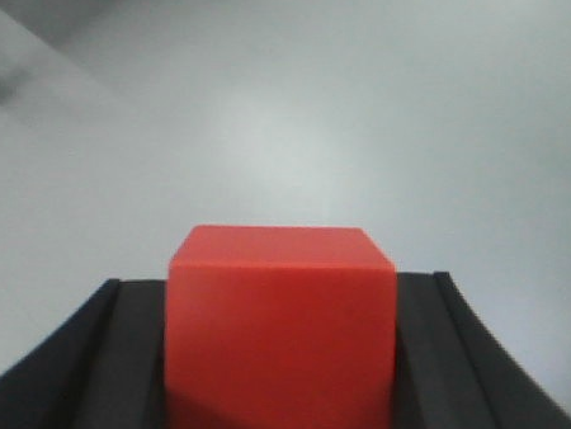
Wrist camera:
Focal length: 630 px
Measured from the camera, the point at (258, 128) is 1291 mm away.
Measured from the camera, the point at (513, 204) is 1236 mm away.
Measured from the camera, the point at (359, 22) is 1415 mm away.
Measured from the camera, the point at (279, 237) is 113 mm away.
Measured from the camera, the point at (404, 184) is 1248 mm away.
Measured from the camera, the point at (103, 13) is 1401 mm away.
